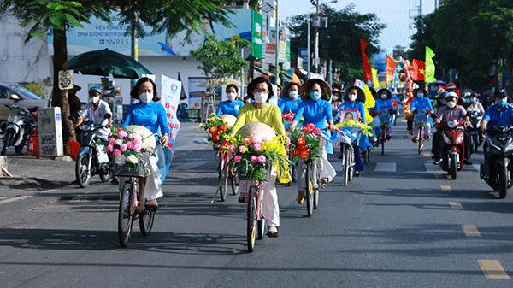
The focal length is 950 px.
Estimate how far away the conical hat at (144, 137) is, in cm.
1021.1
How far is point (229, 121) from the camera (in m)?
16.031
